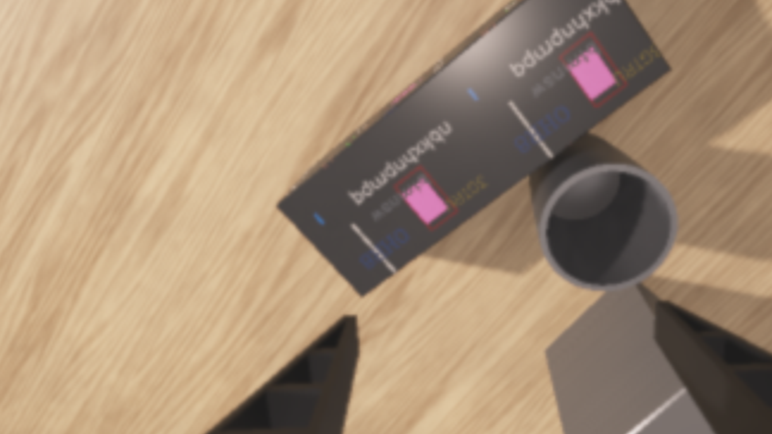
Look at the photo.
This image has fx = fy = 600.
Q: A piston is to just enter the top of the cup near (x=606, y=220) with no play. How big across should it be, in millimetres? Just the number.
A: 42
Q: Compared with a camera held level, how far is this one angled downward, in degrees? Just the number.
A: 69
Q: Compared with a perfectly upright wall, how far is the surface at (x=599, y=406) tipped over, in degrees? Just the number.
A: 0
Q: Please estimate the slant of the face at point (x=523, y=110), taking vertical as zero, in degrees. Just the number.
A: 90
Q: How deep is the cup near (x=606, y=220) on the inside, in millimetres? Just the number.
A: 59
